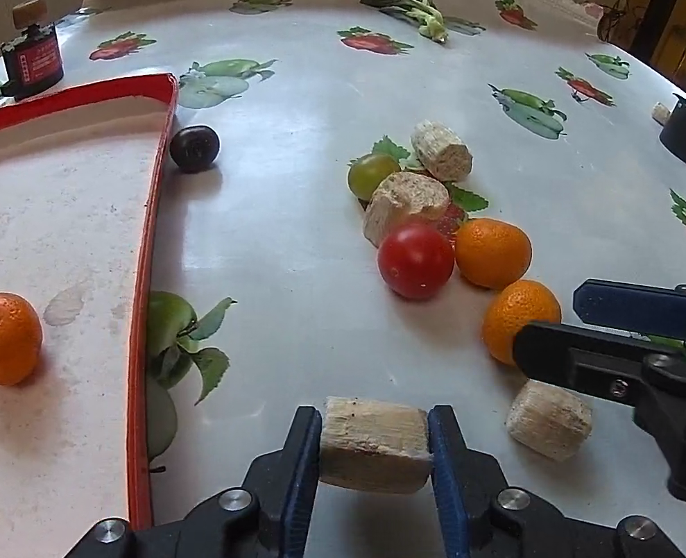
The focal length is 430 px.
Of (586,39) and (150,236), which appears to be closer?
(150,236)

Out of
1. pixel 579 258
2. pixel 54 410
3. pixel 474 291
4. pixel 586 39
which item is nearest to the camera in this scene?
pixel 54 410

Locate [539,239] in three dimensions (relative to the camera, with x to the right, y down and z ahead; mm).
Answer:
(110, -24, 223)

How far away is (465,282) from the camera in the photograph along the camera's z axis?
19.4 cm

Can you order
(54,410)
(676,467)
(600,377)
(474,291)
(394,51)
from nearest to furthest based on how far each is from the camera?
1. (676,467)
2. (600,377)
3. (54,410)
4. (474,291)
5. (394,51)

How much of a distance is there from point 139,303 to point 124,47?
376mm

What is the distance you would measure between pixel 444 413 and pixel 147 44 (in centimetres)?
44.4

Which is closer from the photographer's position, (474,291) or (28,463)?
(28,463)

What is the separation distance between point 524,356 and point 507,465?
4.9cm

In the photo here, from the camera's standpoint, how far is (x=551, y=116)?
340 millimetres

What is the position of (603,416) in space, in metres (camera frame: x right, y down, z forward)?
(0.114, 0.059, 0.155)

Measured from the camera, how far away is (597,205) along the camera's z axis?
0.257 metres

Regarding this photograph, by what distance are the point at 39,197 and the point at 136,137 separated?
0.245 ft

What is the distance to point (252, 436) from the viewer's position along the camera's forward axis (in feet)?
0.456

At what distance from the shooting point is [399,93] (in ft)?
1.034

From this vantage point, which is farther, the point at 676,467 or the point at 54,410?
the point at 54,410

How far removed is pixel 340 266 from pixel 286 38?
0.307 m

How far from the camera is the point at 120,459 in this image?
125 millimetres

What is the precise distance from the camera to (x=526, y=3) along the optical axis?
58.0 cm

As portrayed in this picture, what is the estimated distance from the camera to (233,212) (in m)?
0.209

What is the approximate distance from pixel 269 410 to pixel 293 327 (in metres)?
0.037

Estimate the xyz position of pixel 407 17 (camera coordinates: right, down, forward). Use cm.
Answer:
(7.7, -33.9, 47.5)

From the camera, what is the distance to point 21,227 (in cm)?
18.6
